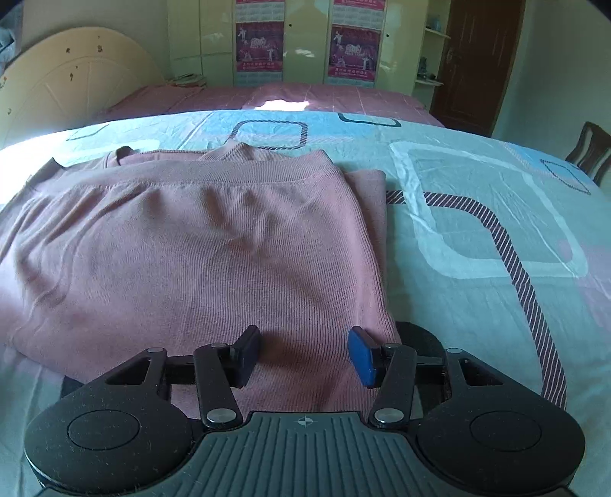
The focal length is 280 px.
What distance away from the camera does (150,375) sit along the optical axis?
6.8cm

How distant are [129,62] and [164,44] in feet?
1.947

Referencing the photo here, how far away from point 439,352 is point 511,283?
0.107 m

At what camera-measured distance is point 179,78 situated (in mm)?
1851

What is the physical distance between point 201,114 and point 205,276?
1.244 ft

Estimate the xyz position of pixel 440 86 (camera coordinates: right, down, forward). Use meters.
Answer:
(1.369, -1.776, 2.209)

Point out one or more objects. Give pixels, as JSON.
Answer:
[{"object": "wooden chair", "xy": [589, 149]}]

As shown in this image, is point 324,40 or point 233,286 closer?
point 233,286

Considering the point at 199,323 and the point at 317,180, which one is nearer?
the point at 199,323

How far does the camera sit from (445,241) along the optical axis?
231 mm

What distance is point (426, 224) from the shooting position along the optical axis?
246 mm

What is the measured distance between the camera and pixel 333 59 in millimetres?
1828

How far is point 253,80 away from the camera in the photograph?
198.2 cm

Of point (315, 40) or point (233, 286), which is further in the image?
point (315, 40)

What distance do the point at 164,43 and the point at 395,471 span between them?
271.3 cm

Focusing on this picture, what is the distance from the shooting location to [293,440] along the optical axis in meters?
0.050

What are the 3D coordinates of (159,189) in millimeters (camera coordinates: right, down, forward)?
(-137, -71, 239)

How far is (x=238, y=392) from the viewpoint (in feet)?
0.456
